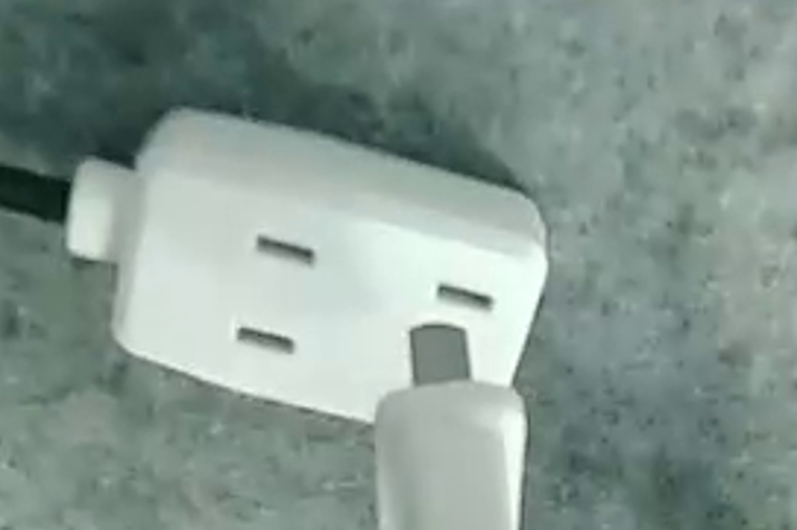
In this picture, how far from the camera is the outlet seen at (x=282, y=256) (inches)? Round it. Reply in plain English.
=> Somewhere near 6in.
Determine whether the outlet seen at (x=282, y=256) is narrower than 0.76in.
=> nope
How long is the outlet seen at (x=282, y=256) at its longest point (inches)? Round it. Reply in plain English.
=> My estimate is 2in.
